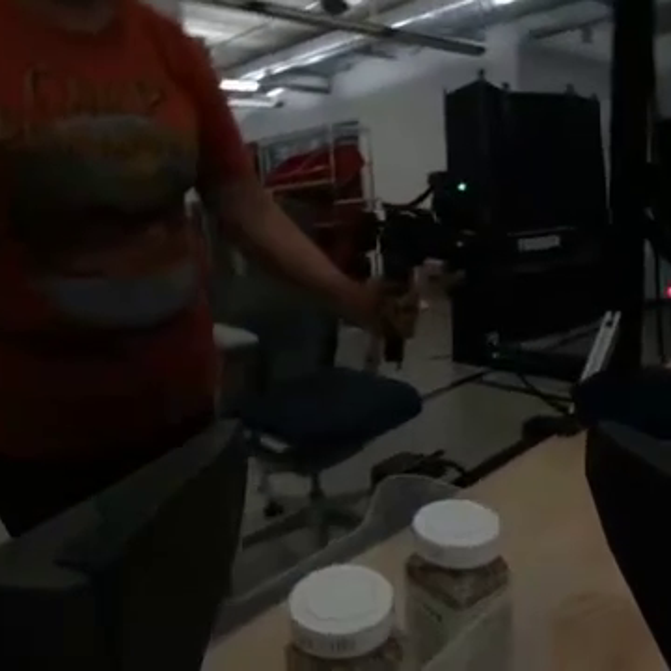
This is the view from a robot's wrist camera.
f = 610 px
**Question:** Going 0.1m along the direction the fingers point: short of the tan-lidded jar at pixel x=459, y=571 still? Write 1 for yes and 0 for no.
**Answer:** 1

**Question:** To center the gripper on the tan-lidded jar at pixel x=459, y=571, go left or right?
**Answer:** Right

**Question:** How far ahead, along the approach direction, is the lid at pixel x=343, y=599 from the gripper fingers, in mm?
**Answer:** About 107mm

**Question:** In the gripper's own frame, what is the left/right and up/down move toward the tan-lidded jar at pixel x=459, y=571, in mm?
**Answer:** Right by 35mm, down by 155mm

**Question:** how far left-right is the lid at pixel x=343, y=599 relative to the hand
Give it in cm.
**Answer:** Left by 2.1cm

